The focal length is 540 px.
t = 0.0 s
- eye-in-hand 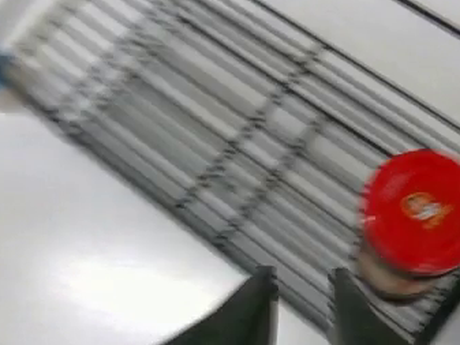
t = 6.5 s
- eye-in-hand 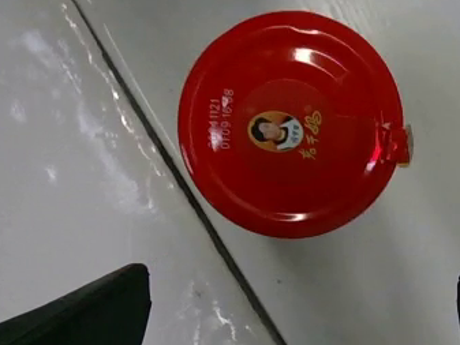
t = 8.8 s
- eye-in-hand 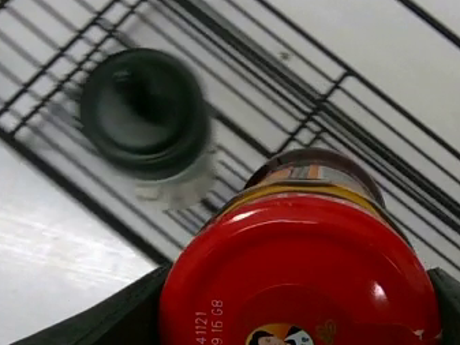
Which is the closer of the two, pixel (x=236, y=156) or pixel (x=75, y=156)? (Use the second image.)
pixel (x=236, y=156)
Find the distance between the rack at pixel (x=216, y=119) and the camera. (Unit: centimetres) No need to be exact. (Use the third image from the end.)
about 61 centimetres
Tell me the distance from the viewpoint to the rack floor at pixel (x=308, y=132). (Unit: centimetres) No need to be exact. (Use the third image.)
about 52 centimetres
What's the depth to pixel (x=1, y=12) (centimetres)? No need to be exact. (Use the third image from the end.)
about 71 centimetres
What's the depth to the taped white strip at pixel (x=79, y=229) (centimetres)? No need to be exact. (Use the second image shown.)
about 31 centimetres
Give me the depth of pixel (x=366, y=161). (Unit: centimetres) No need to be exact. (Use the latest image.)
about 51 centimetres
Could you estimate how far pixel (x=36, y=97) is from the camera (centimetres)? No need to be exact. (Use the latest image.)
about 53 centimetres
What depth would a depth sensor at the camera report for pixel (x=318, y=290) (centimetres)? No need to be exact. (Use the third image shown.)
about 11 centimetres
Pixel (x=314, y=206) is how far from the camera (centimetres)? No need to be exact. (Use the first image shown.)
about 55 centimetres
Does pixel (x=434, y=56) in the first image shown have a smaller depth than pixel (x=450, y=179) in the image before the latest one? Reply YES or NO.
NO
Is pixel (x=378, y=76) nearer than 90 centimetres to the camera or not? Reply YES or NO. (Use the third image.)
YES
